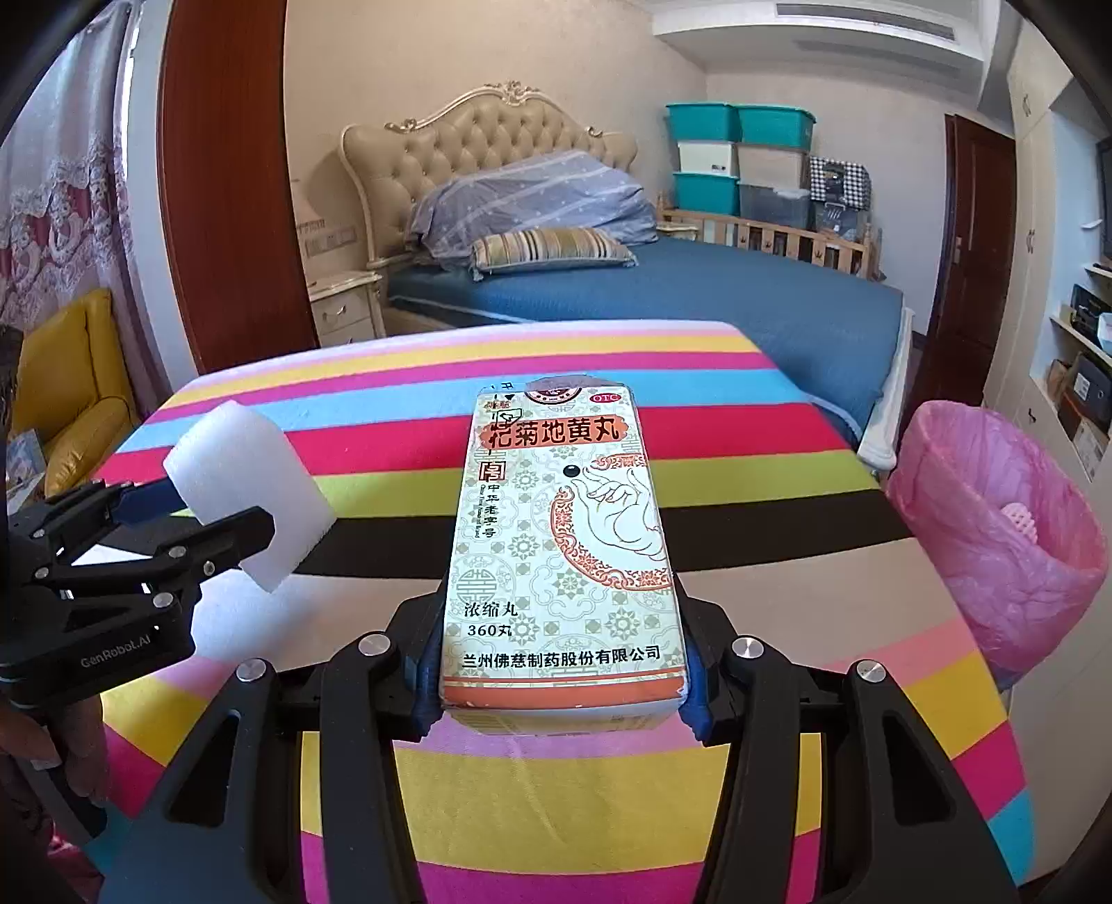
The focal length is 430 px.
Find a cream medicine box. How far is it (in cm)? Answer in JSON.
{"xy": [561, 619], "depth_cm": 8.6}
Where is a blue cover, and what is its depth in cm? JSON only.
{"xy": [828, 327], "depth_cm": 88.8}
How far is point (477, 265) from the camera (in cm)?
129.7
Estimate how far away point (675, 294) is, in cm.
107.3
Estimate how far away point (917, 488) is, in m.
0.23
